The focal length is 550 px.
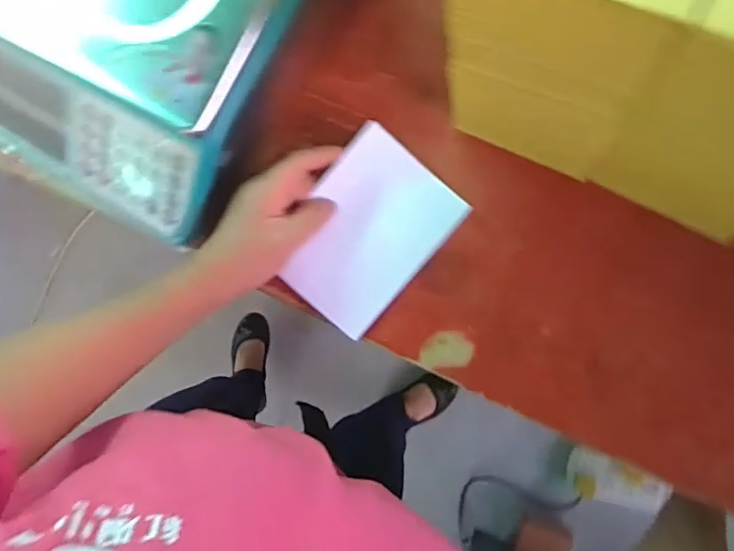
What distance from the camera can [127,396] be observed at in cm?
121.3

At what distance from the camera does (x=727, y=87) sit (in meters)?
0.263

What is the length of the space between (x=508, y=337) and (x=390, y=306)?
102mm

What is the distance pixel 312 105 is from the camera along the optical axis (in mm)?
484

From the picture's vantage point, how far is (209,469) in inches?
10.93

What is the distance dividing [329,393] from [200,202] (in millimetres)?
904

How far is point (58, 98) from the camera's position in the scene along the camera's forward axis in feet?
1.522

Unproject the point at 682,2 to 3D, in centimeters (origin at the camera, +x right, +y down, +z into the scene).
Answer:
(13.6, -11.7, 23.2)

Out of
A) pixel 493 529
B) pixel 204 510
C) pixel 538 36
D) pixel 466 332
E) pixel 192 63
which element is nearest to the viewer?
pixel 204 510

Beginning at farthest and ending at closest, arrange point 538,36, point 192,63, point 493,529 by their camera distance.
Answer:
point 493,529
point 192,63
point 538,36

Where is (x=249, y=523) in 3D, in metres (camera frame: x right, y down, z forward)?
(-0.052, 0.111, 0.250)

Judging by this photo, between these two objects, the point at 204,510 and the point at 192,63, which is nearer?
the point at 204,510

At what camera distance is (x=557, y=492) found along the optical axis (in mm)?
1258

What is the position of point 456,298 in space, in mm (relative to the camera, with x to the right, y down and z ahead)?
(76, 19, 465)

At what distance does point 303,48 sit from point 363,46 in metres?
0.050

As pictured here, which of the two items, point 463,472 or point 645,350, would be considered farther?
point 463,472

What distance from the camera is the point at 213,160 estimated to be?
443 millimetres

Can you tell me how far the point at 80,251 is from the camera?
157.5 centimetres

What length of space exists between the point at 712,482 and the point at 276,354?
1.036 m

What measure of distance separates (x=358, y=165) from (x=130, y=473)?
28.2 centimetres

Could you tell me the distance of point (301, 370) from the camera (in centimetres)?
132.4

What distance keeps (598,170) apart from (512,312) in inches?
5.19

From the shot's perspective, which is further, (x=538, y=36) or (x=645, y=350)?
(x=645, y=350)
